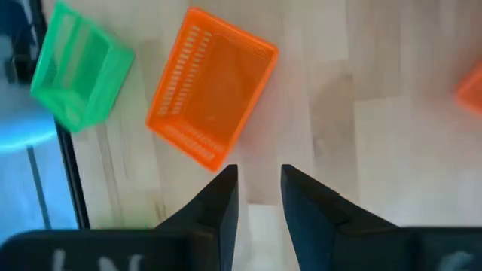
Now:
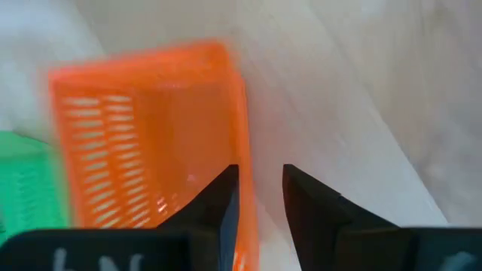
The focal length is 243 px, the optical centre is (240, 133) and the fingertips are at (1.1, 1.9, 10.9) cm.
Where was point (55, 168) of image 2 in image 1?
[125, 63]
